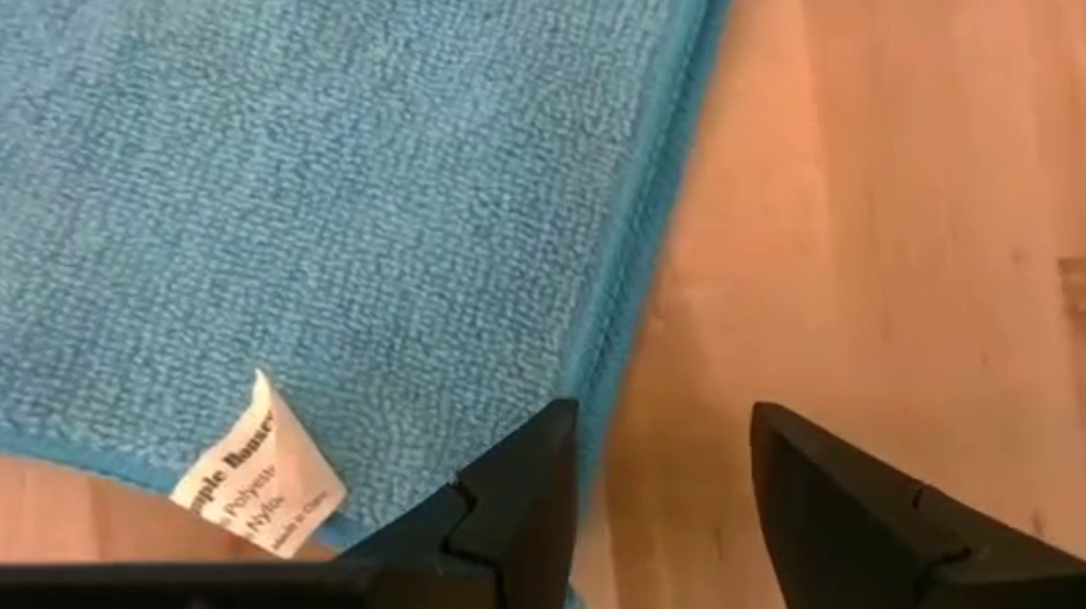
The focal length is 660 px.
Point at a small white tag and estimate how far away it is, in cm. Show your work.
Position in the image: (259, 469)
Endpoints: (221, 438), (331, 515)
Size in the image = sqrt((331 - 221)**2 + (515 - 438)**2) = 134 px
Real size ~ 2.1 cm
Depth = focal length * real size / size in the image = 660 * 2.1 / 134 = 10.3 cm
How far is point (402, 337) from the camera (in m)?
0.11
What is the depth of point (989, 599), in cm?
5.1
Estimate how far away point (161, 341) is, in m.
0.11
